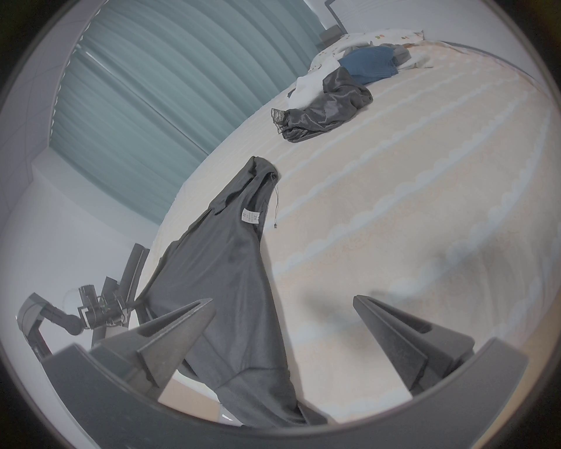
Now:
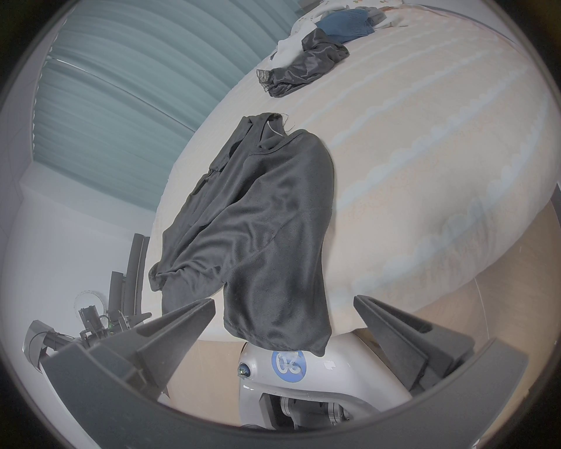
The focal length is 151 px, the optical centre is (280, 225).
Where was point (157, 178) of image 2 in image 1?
[165, 193]
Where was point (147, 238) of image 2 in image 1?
[147, 250]
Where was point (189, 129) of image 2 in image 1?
[202, 151]
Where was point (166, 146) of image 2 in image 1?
[178, 163]
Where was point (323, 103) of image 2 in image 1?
[341, 163]
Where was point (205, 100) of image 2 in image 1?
[221, 125]
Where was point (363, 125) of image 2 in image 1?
[390, 210]
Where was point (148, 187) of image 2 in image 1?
[155, 200]
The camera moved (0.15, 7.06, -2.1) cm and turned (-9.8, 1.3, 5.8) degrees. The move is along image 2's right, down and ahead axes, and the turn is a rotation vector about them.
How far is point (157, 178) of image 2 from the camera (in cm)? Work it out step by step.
In image 1: (165, 193)
Lens distortion: too large to triangulate
Depth by eye ≈ 166.9 cm
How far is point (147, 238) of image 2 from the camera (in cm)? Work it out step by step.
In image 1: (147, 250)
Lens distortion: too large to triangulate
Depth by eye ≈ 189.7 cm
